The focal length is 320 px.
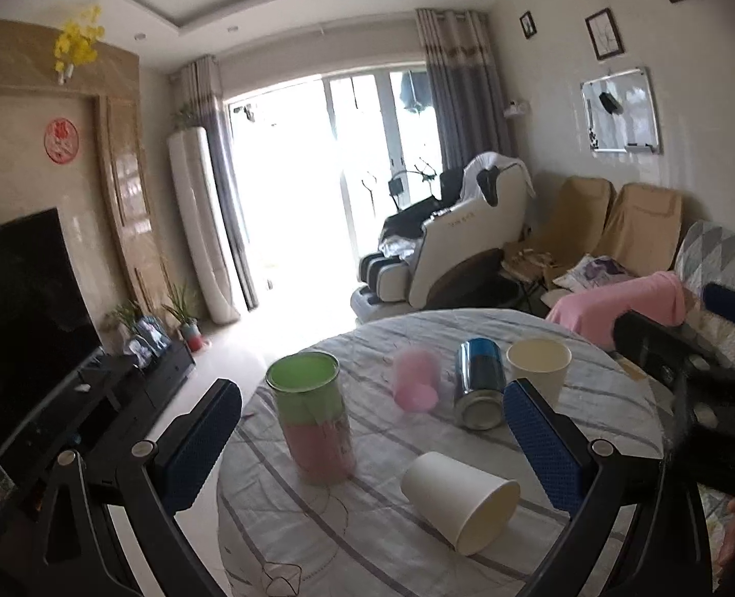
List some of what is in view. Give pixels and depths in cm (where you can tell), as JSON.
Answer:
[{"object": "upright paper cup", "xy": [539, 365]}, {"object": "table", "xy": [377, 558], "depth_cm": 19.2}]

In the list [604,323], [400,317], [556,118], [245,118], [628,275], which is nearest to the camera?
[400,317]

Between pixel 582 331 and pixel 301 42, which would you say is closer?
pixel 582 331

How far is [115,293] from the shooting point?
1581 millimetres

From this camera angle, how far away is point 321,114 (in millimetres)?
2639

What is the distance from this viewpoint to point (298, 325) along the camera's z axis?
2.324 m

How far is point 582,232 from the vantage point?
1.518 metres

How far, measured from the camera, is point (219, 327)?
2.474m

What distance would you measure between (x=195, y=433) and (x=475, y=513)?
191mm

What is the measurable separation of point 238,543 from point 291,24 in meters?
3.161

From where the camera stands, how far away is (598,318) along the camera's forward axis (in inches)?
30.67

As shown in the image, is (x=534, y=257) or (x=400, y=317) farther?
(x=534, y=257)

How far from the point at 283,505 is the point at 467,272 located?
5.999 feet

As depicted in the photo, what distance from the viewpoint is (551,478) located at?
6.8 cm

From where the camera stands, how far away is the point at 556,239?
1757 mm

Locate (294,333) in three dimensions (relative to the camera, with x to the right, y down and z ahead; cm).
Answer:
(-52.5, 25.1, 221.8)

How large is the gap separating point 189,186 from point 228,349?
1336 millimetres

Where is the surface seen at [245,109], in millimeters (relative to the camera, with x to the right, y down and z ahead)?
(-1223, -1878, 2586)
